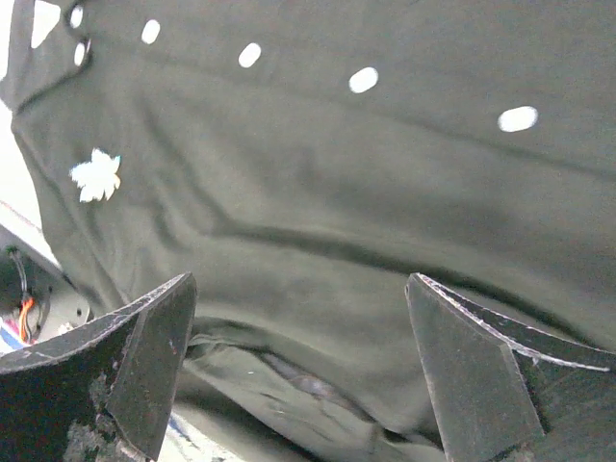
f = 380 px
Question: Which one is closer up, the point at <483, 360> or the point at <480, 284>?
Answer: the point at <483, 360>

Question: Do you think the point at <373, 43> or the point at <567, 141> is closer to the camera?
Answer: the point at <567, 141>

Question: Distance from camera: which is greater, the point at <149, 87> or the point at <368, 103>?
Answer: the point at <149, 87>

